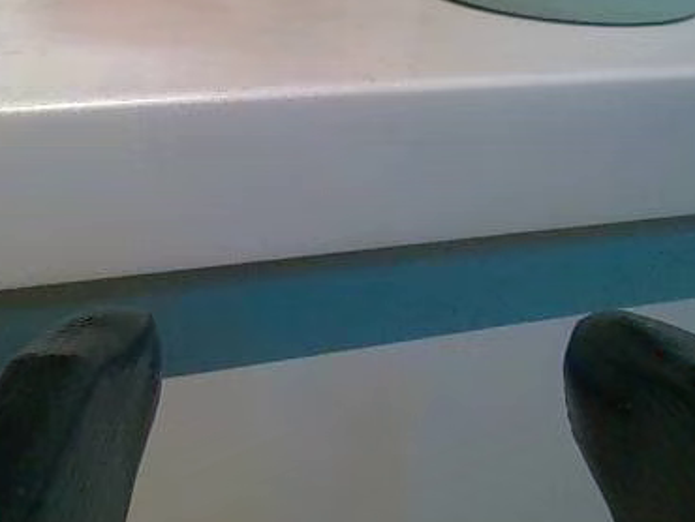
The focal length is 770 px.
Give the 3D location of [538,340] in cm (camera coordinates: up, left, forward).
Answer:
(-2.2, -5.3, 21.3)

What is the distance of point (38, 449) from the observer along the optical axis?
65mm

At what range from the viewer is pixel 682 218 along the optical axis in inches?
7.98

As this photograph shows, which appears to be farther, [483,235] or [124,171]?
[483,235]

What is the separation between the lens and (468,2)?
207 mm

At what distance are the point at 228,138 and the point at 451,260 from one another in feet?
0.235

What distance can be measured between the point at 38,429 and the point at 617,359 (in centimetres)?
6.5

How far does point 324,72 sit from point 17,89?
2.19 inches

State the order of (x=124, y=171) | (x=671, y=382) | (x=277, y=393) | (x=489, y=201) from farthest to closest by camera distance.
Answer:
(x=277, y=393), (x=489, y=201), (x=124, y=171), (x=671, y=382)

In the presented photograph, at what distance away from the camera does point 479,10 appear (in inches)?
7.93

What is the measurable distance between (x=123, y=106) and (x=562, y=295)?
0.129 meters

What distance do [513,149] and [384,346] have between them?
2.54 inches

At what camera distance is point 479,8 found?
204 mm

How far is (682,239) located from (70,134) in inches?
6.33

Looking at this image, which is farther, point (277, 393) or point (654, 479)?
point (277, 393)

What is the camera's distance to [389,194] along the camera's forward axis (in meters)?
0.150

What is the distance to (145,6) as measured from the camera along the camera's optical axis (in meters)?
0.187

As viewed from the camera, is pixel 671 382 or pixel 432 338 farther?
pixel 432 338

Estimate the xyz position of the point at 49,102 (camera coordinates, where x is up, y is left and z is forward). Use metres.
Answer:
(0.027, 0.050, 0.123)

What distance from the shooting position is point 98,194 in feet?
0.425

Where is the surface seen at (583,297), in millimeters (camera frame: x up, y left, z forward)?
(-10, -64, 209)

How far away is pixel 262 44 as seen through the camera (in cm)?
16.1

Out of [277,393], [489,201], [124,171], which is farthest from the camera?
[277,393]
